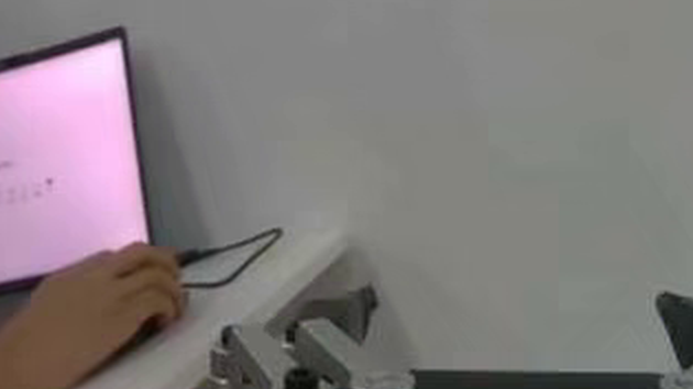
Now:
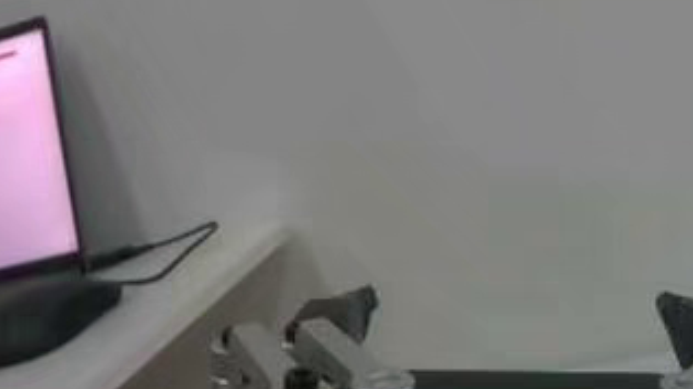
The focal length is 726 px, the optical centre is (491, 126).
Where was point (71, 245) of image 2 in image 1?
[143, 245]
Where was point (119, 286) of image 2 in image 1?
[187, 289]
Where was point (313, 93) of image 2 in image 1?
[378, 104]
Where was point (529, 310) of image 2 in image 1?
[586, 325]
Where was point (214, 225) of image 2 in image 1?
[279, 231]
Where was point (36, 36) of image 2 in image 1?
[114, 44]
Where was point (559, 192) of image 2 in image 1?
[620, 208]
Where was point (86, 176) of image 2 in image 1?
[158, 180]
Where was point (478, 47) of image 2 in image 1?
[542, 61]
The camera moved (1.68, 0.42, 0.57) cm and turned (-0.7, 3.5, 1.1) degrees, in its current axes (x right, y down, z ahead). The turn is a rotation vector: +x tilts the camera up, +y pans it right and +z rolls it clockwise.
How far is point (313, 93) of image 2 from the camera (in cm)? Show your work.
Match in image 1: (378, 104)
Lens distortion: small
Without the rotation = (378, 104) rotated by (0.7, -3.5, -1.1) degrees = (332, 97)
Parallax in x = 332 − 313 = 19 px
Pixels from centre = 332 − 491 = -159 px
Depth = (focal length × move right − pixels from centre × move ahead) / parallax = (726 × 1.68 − (-159) × 0.57) / 19 = (1219.68 − (-90.63)) / 19 = 1310.31 / 19 = 69.0 cm
